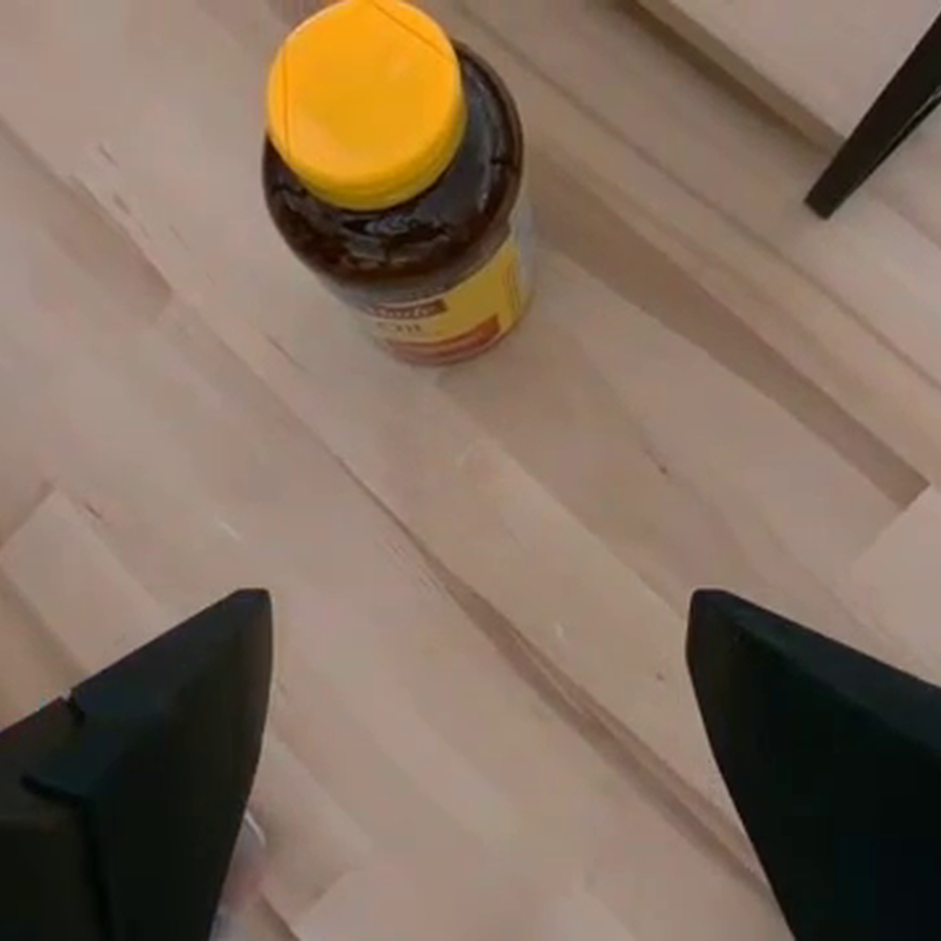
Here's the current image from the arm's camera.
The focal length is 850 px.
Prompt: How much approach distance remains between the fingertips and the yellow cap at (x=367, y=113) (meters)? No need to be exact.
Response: 0.12 m

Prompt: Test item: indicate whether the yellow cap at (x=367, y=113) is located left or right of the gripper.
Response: left

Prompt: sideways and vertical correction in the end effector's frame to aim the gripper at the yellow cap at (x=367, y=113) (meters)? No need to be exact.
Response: left by 0.02 m; up by 0.07 m

